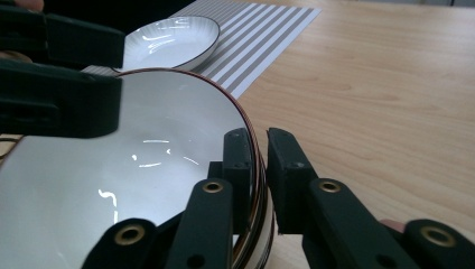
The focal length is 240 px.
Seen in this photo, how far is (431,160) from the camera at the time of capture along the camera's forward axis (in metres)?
0.210

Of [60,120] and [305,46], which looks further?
[305,46]

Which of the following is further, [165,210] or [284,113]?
[284,113]

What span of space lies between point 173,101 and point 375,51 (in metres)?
0.300

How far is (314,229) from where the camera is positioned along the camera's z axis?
0.070 meters

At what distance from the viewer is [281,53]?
1.188 ft

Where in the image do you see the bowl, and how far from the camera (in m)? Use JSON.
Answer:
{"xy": [112, 168], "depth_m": 0.172}

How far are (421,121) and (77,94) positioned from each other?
284 millimetres

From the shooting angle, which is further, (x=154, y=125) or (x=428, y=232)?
(x=154, y=125)

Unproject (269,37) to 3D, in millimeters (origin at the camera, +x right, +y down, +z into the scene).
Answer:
(53, -159, 399)

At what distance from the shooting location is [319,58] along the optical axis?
0.336 m

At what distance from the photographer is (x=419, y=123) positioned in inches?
9.35

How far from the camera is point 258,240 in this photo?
8.4 cm

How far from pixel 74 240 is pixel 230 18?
1.477 feet

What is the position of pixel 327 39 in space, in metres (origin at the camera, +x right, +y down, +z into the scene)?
(0.137, -0.143, 0.368)

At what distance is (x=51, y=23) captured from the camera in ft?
0.430

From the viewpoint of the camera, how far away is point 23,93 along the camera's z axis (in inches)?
2.90

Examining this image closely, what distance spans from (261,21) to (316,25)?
0.099m
